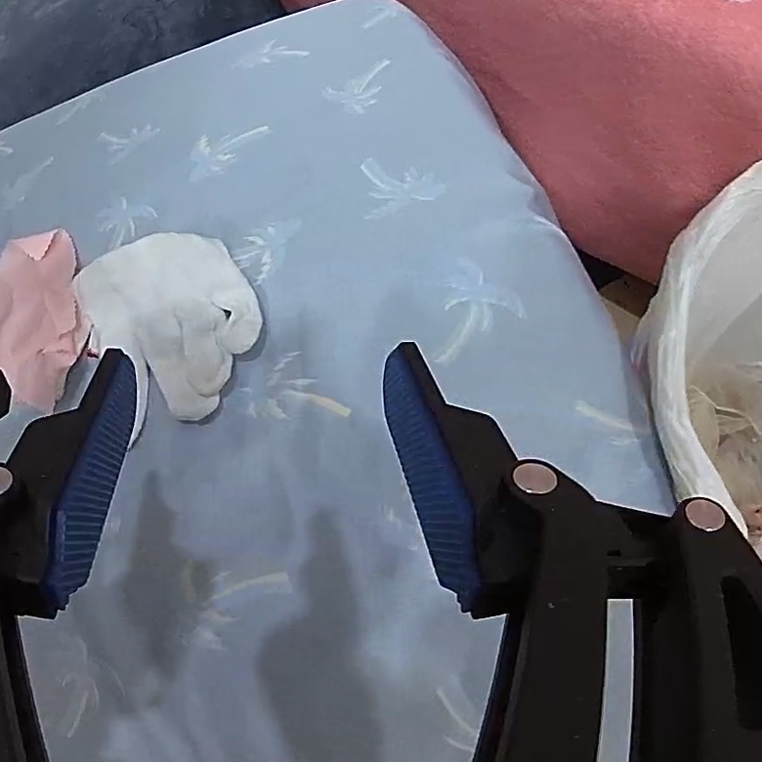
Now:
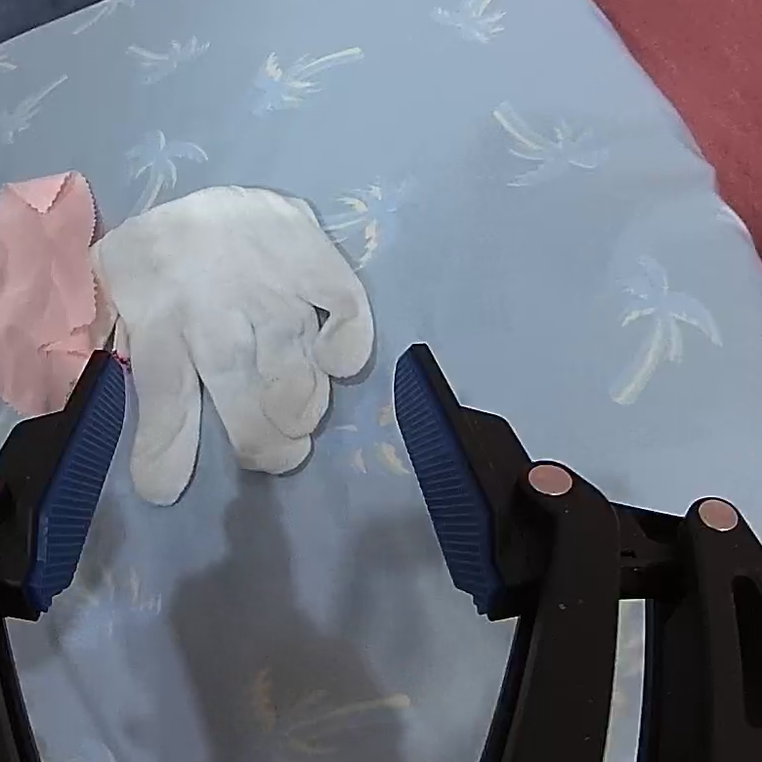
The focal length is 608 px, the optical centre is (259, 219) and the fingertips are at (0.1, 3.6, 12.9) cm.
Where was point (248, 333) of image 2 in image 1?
[177, 329]
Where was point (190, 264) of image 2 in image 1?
[138, 285]
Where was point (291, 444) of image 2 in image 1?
[204, 400]
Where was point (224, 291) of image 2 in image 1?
[162, 303]
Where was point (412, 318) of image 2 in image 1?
[291, 313]
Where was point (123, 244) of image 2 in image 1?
[93, 275]
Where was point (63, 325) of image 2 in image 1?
[53, 335]
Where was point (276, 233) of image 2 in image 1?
[198, 262]
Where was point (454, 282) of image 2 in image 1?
[321, 288]
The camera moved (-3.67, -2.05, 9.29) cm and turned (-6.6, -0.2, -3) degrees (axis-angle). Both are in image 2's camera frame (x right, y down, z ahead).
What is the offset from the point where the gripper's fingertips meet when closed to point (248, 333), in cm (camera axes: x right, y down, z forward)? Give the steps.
In image 1: (177, 329)
Lens distortion: small
Without the rotation = (177, 329) rotated by (6.6, 0.2, 3) degrees = (177, 254)
Disparity in y = 254 − 333 = -79 px
Pixels from centre = 254 − 219 = 35 px
Depth = (focal length × move down − pixels from centre × move ahead) ÷ disparity = (608 × (-2.05) − 35 × 9.29) ÷ (-79) = (-1246.4 − 325.15) ÷ (-79) = -1571.55 ÷ (-79) = 19.9 cm
Right of the camera = (x − centre x) × depth ÷ focal length = (248 − 259) × 19.9 ÷ 608 = -0.4 cm
Down from the camera = (y − centre y) × depth ÷ focal length = (333 − 219) × 19.9 ÷ 608 = 3.7 cm
From the fingertips = (right, down, depth) − fingertips = (-0.4, 3.7, 19.9) − (0.1, 3.6, 12.9) = (-0.5, 0.1, 7.0) cm
Is that point where the fingertips would close? no
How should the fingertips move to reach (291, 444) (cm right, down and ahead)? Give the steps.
In image 1: (204, 400)
Lens distortion: small
Without the rotation = (204, 400) rotated by (6.6, 0.2, 3) degrees = (200, 323)
Disparity in y = 323 − 444 = -121 px
Pixels from centre = 323 − 219 = 104 px
Depth = (focal length × move down − pixels from centre × move ahead) ÷ disparity = (608 × (-2.05) − 104 × 9.29) ÷ (-121) = (-1246.4 − 966.16) ÷ (-121) = -2212.56 ÷ (-121) = 18.3 cm
Right of the camera ≈ 1.0 cm
Down from the camera ≈ 7.2 cm
From the fingertips = (right, down, depth) − fingertips = (1.0, 7.2, 18.3) − (0.1, 3.6, 12.9) = (0.9, 3.6, 5.4) cm
Is that point where the fingertips would close? no
